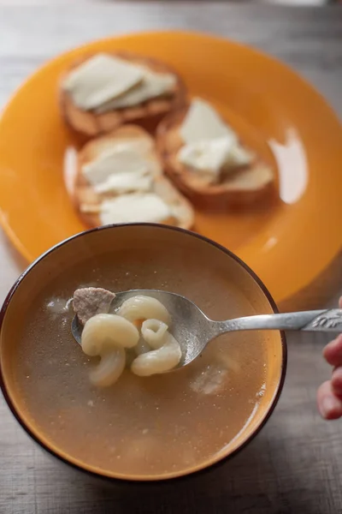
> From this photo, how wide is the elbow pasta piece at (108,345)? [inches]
0.8 in
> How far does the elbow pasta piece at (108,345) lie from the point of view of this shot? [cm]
35.2 cm
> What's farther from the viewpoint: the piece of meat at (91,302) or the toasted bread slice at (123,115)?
The toasted bread slice
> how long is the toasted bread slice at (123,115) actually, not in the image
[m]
0.074 m
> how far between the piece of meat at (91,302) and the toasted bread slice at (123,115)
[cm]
18.4 cm
